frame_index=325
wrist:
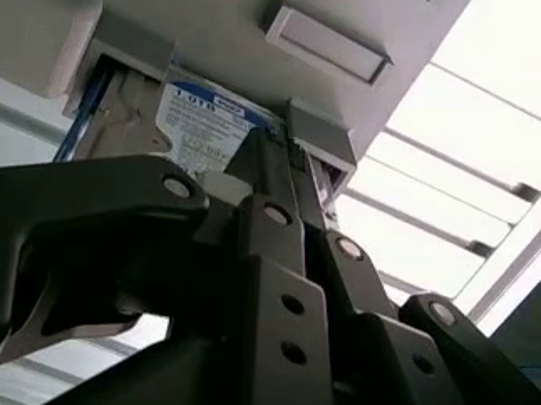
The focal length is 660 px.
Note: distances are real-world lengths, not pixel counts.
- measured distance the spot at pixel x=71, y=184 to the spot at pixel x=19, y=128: 249mm
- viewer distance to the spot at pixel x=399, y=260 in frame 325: 378mm
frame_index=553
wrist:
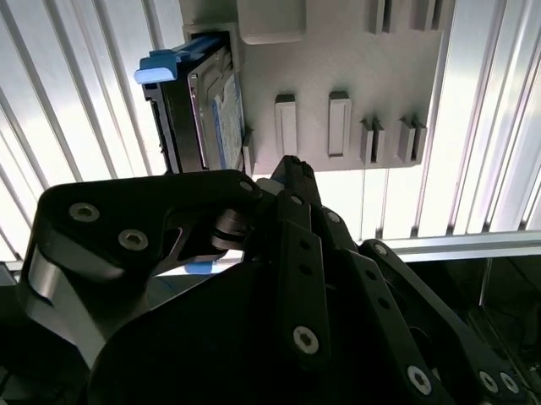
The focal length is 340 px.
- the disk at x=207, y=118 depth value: 172mm
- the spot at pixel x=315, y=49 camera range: 273mm
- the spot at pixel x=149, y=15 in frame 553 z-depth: 270mm
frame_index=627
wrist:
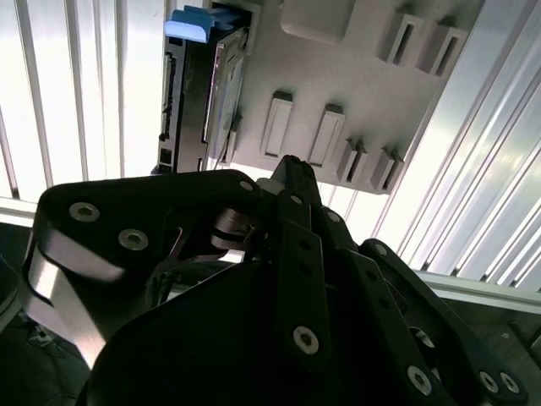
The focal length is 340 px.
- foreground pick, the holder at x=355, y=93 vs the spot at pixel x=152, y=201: The spot at pixel x=152, y=201
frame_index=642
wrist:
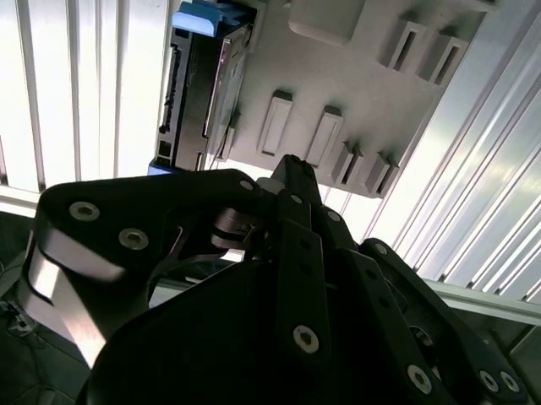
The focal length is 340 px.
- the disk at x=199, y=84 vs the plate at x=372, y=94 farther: The plate
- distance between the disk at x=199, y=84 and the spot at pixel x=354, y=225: 271mm
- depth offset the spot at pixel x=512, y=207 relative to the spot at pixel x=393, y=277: 242mm
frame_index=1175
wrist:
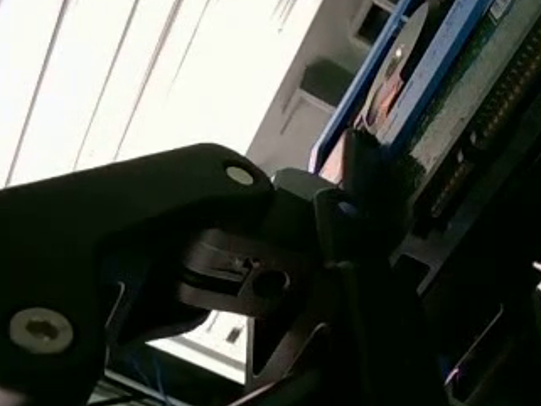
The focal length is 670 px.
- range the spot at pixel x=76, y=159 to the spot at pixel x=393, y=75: 363mm
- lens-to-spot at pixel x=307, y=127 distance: 452mm
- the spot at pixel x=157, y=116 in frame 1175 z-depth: 476mm
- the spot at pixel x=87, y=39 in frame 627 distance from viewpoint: 281mm
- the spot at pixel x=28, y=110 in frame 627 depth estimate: 314mm
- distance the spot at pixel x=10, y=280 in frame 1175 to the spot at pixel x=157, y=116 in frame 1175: 406mm
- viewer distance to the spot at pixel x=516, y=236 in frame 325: 372mm
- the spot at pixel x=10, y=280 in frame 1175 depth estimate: 79mm
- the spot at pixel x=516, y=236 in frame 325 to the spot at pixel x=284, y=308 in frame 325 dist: 309mm
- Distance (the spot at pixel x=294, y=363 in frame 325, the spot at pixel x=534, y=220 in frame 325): 317mm
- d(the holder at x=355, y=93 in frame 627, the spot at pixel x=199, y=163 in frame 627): 180mm
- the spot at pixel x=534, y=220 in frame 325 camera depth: 368mm
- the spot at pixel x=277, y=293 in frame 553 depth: 74mm
